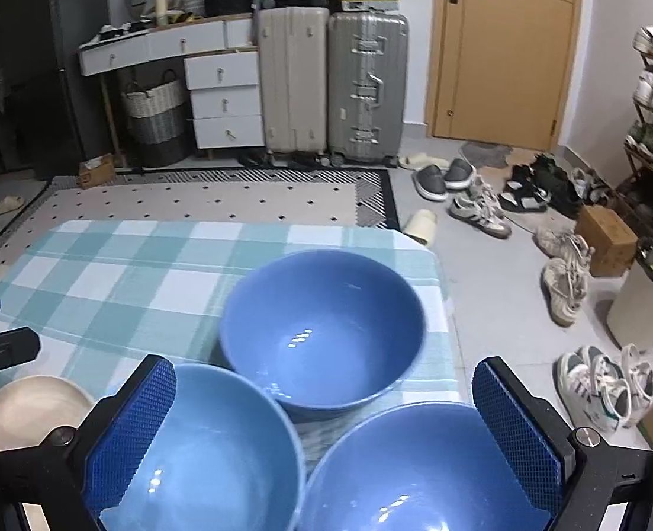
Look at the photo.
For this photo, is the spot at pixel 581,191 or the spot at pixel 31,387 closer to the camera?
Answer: The spot at pixel 31,387, it seems.
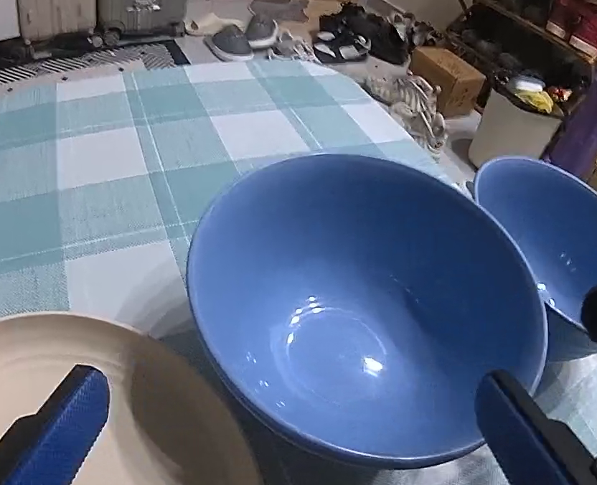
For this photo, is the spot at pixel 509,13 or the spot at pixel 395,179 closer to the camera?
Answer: The spot at pixel 395,179, it seems.
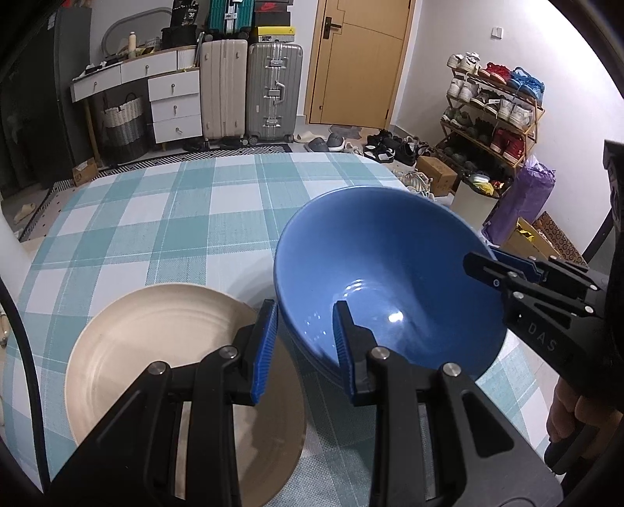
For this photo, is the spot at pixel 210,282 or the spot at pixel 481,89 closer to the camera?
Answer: The spot at pixel 210,282, it seems.
